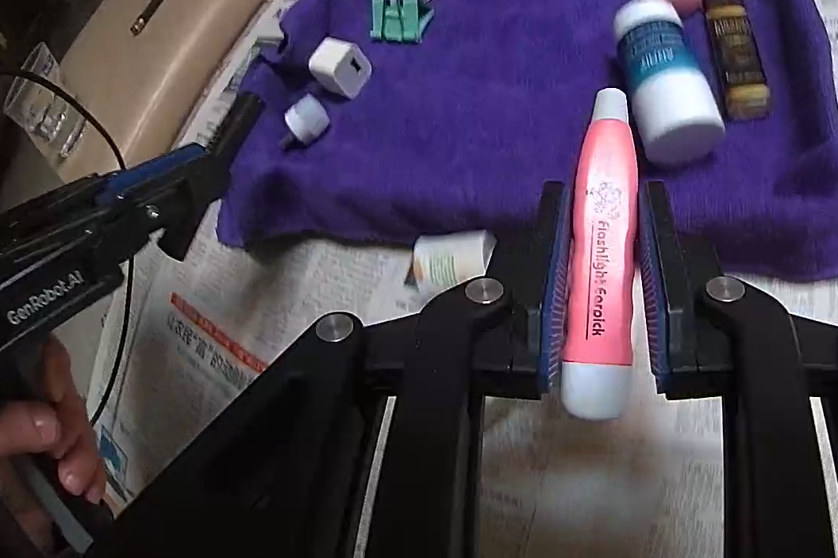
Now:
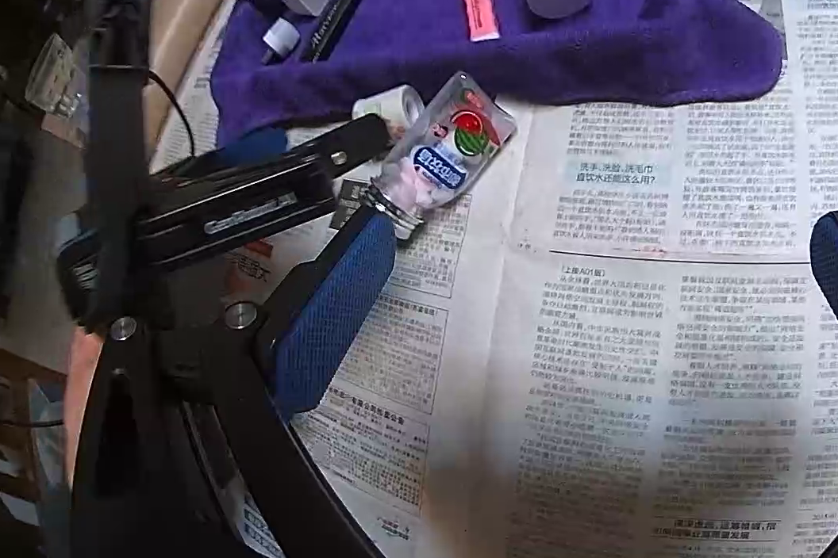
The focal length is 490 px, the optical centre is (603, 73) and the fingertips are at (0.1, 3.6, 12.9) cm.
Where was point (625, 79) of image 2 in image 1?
[777, 260]
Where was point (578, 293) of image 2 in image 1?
[701, 491]
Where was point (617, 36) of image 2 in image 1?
[780, 219]
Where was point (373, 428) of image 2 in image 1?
out of view
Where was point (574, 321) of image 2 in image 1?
[693, 520]
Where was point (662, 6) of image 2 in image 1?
[830, 181]
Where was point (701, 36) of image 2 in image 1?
out of view
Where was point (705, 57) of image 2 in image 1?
out of view
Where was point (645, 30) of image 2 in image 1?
[814, 213]
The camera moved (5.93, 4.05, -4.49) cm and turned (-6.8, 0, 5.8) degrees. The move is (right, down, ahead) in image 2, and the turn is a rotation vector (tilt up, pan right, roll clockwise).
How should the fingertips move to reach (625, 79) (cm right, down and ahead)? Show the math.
Match in image 1: (777, 260)
Lens distortion: too large to triangulate
Depth ≈ 21.8 cm
Right of the camera = (x - centre x) × depth / focal length = (625 - 603) × 21.8 / 490 = 1.0 cm
Down from the camera = (y - centre y) × depth / focal length = (79 - 73) × 21.8 / 490 = 0.3 cm
Offset = (right, down, depth) - fingertips = (1.0, 0.3, 21.8) - (0.1, 3.6, 12.9) = (0.9, -3.3, 8.9) cm
Would the fingertips close on that exact spot? no
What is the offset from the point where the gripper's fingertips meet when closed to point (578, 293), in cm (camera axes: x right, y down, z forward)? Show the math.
Match in image 1: (701, 491)
Lens distortion: too large to triangulate
Depth ≈ 18.7 cm
Right of the camera ≈ -1.0 cm
Down from the camera ≈ 9.1 cm
Offset = (right, down, depth) - fingertips = (-1.0, 9.1, 18.7) - (0.1, 3.6, 12.9) = (-1.1, 5.5, 5.8) cm
Would the fingertips close on that exact spot? no
